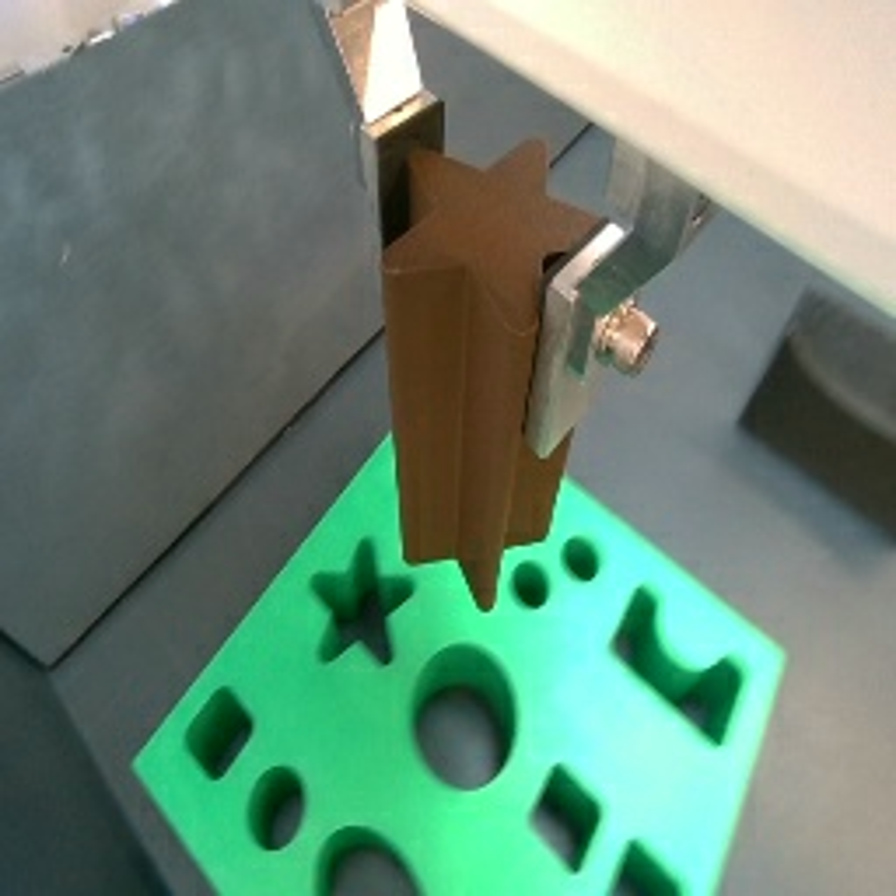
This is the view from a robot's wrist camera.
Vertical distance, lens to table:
31.9 centimeters
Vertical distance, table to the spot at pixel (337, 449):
0.0 centimeters
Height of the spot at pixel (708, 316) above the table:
0.0 centimeters
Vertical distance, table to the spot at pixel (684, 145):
28.2 centimeters
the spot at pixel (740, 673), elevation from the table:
4.7 centimeters
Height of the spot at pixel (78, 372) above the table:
7.8 centimeters
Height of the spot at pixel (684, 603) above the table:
4.9 centimeters
